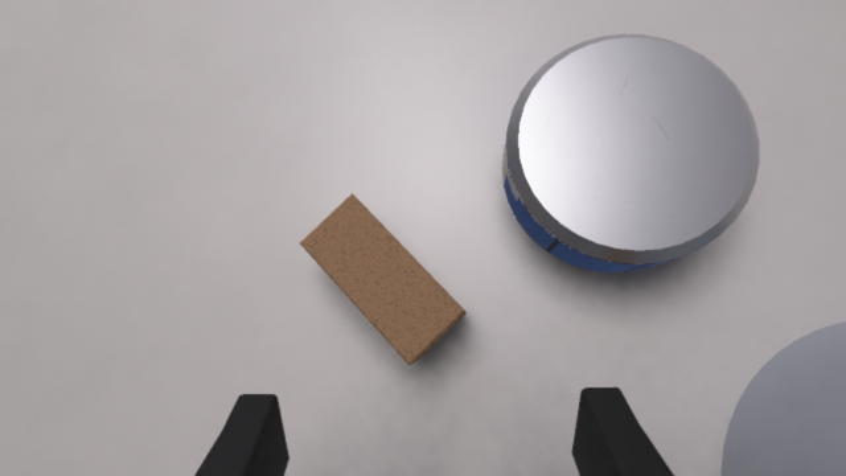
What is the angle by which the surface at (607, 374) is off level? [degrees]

about 0 deg

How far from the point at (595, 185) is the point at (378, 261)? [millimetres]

about 80 millimetres

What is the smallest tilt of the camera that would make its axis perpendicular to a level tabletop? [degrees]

about 12 deg

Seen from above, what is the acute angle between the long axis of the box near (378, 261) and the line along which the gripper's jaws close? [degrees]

about 48 deg

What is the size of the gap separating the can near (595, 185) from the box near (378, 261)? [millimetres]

about 39 millimetres

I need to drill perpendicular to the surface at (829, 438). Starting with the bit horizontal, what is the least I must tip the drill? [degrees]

about 1 deg

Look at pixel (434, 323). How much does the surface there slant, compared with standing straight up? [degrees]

about 90 deg

